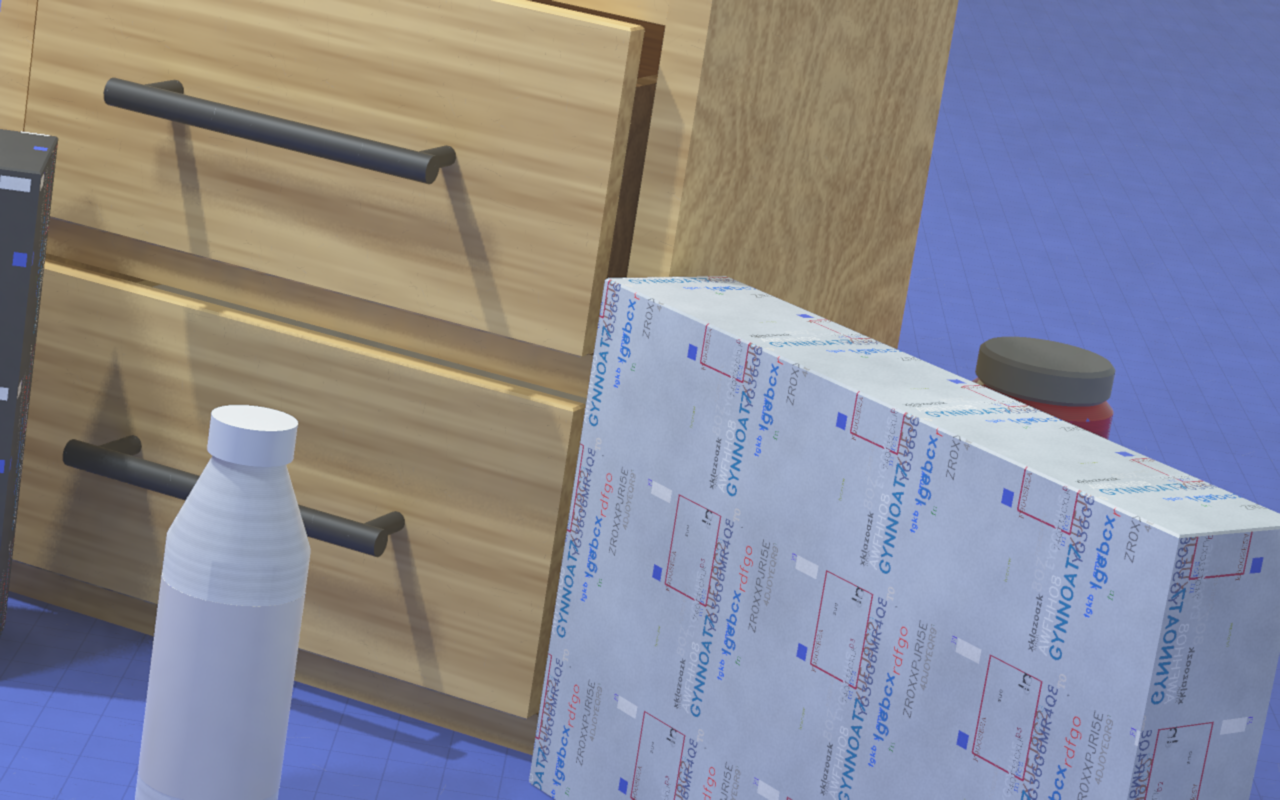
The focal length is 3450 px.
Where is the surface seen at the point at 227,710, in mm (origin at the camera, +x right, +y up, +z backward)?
(-144, -108, -1201)

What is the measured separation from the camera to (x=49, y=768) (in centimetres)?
125.9

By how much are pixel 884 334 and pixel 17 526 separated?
1.275ft

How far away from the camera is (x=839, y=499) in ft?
3.829

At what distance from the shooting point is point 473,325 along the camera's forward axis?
131.1 cm

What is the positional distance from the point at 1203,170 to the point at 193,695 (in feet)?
6.082

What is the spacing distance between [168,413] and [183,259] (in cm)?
6.2

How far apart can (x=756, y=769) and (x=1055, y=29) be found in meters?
2.525

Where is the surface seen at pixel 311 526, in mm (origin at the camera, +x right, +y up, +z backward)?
(-125, -48, -1315)

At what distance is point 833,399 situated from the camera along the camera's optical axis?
1168 mm

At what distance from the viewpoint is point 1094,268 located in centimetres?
244.2

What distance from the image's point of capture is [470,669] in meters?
1.337

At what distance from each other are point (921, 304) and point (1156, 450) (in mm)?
314

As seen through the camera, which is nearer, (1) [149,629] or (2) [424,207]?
(2) [424,207]

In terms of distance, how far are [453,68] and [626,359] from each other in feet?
0.437

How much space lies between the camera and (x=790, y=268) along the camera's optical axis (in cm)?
140.0

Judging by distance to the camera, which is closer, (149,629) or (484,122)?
(484,122)

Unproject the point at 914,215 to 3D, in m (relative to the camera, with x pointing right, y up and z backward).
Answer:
(0.121, 0.082, -1.525)

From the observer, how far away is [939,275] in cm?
233.9

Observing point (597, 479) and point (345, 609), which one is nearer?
point (597, 479)

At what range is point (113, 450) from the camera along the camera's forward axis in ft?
4.447
